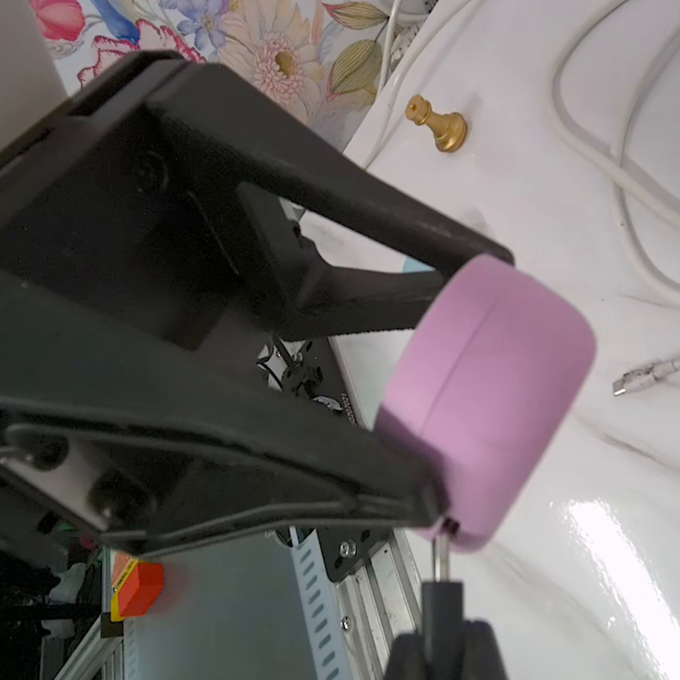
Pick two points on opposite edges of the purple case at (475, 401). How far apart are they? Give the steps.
Real span ≈ 2.7 cm
Endpoints: (402, 356), (547, 446)
Span in pixels = √((547 - 402)² + (446 - 356)²) = 171 px
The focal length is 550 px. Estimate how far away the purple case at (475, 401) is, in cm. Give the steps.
Distance from the camera = focal length · real span / span in pixels = 550 · 2.7 / 171 = 8.7 cm
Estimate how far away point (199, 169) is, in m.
0.12
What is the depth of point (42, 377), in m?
0.08
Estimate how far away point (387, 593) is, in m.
0.38
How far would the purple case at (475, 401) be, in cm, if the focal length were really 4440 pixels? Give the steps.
Distance from the camera = focal length · real span / span in pixels = 4440 · 2.7 / 171 = 70.1 cm
